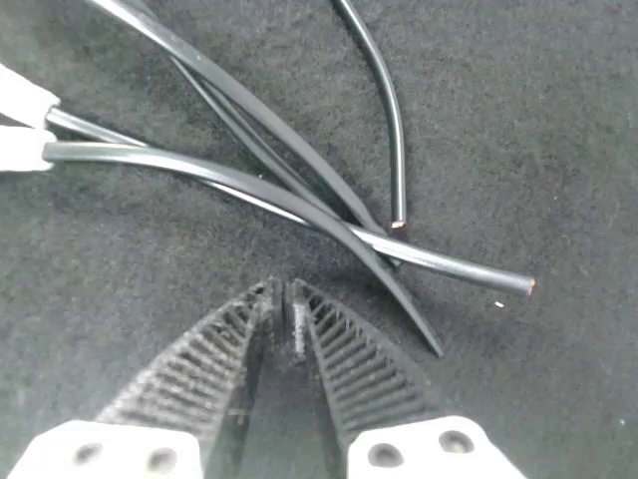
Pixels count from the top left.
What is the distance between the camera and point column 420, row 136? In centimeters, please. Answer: 13.7 centimetres
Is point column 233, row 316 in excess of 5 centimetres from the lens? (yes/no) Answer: Yes
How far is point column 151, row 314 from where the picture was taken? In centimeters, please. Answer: 12.4 centimetres
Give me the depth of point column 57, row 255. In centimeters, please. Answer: 12.1 centimetres
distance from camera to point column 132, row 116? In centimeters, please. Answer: 12.5 centimetres
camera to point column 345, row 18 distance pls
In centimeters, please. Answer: 13.4 centimetres
